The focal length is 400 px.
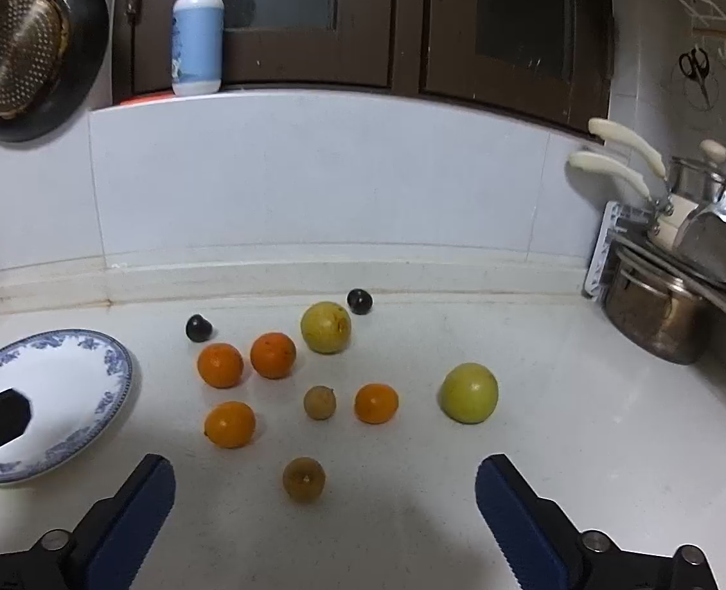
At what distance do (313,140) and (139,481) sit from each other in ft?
1.361

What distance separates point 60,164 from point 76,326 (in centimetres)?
20.3

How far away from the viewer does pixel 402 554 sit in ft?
0.648

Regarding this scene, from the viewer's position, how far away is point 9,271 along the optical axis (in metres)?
0.386

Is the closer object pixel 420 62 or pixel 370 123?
pixel 370 123

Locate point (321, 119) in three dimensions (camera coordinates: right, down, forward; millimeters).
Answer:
(-43, -202, 420)

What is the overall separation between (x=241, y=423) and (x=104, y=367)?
167 mm

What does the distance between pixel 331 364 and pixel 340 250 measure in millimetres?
175

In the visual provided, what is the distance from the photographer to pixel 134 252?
1.417ft

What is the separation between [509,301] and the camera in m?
0.540

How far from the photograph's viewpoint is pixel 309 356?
1.230 ft

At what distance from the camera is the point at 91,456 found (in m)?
0.225

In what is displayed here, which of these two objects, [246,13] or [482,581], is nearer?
[482,581]

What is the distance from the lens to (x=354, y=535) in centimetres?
20.8

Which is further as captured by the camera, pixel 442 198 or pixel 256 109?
pixel 442 198

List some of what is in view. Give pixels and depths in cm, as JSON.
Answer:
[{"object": "desk", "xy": [384, 576], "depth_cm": 18.3}, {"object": "plate", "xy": [114, 364], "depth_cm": 31.1}]

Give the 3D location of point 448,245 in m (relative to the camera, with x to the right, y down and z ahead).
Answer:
(0.116, -0.068, 0.528)

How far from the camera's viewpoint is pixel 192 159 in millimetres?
405
